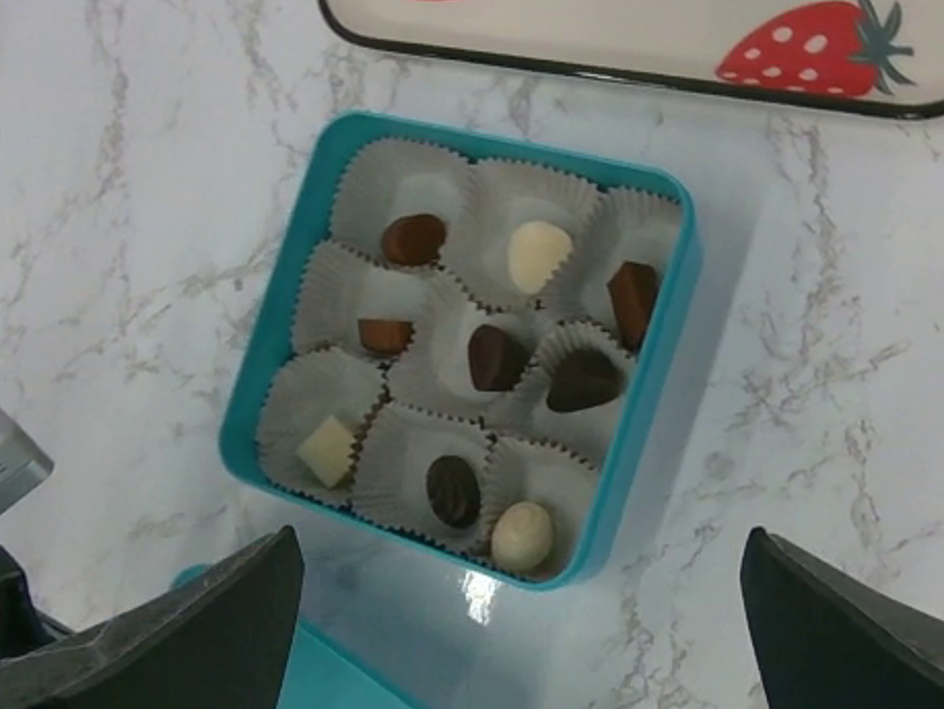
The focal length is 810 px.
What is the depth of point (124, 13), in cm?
49.9
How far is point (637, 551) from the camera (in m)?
0.376
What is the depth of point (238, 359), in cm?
44.8
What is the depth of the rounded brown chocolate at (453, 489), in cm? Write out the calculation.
True size ≈ 3.5 cm
Edge pixels: (453, 456), (453, 528)
Size in the image = 528 - 456 = 72 px
Depth = focal length × true size / size in the image = 810 × 3.5 / 72 = 39.4 cm
